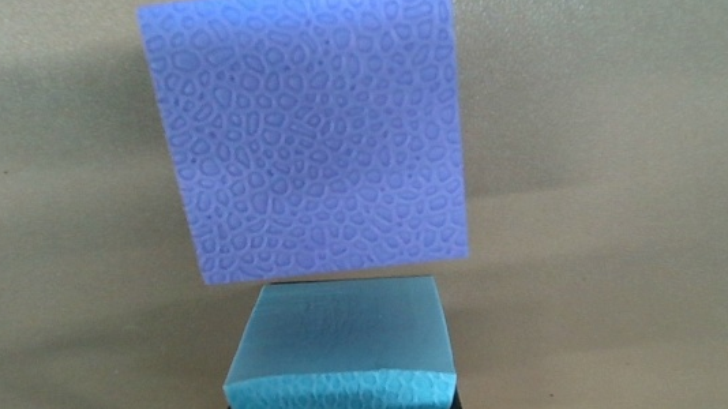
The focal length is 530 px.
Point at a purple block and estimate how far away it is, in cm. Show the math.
Pixel: (308, 100)
Edge pixels: (169, 147), (456, 111)
Apparent size = √((456 - 169)² + (147 - 111)²) = 289 px
Physical size ≈ 5.9 cm
Distance = focal length × physical size / apparent size = 530 × 5.9 / 289 = 10.8 cm
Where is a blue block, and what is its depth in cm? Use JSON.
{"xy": [342, 378], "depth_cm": 13.6}
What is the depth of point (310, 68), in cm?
10.3
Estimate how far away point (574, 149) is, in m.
0.171
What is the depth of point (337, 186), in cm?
11.0
